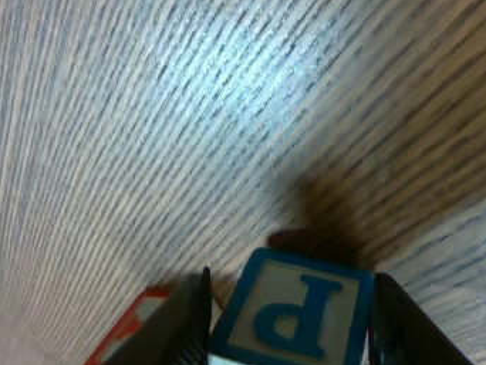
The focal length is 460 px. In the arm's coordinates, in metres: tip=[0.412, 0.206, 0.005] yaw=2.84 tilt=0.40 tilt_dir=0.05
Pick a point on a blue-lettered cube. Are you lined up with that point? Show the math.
Blue-lettered cube: at (296, 318)
Spot straight below the gripper: (288, 295)
Gap right in the image ≈ 0.003 m
Gap up in the image ≈ -0.002 m
Image right, in the arm's axes = (cos(yaw), sin(yaw)) = (cos(2.84), sin(2.84)) = (-0.955, 0.297)
Image up, in the arm's axes = (-sin(yaw), cos(yaw)) = (-0.297, -0.955)
Move = gap right · image right + gap up · image up = 0.003 · (-0.955, 0.297) + (-0.002) · (-0.297, -0.955) = (-0.002, 0.003) m
Target = tip + move = (0.412, 0.206) + (-0.002, 0.003) = (0.410, 0.209) m
Distance to move = √((-0.002)² + 0.003²) = 0.004 m
Lined up (within 0.02 m)? 0.004 < 0.02, so yes
